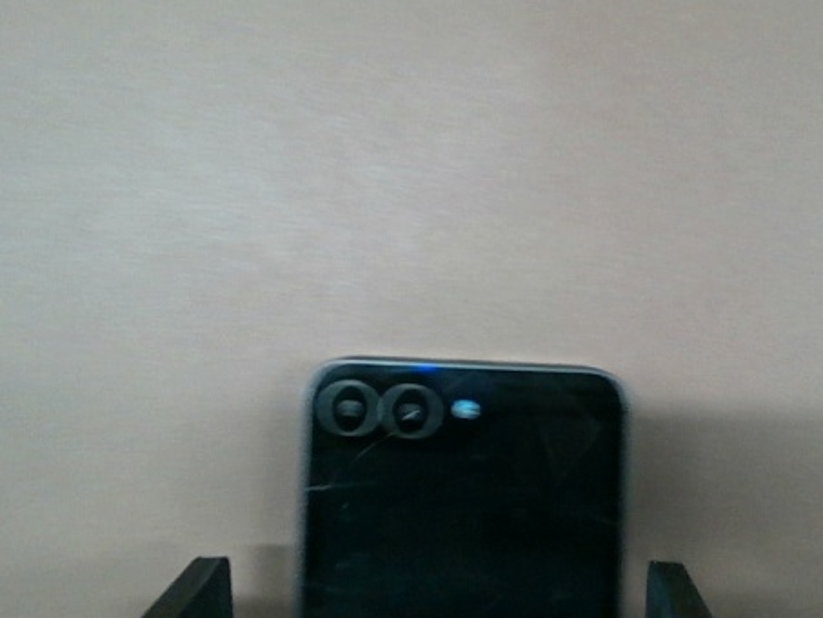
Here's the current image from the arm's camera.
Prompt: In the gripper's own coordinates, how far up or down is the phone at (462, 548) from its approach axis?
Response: Go 1.2 centimeters up.

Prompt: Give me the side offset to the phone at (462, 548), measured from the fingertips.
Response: About 0.5 centimeters to the right, I think.

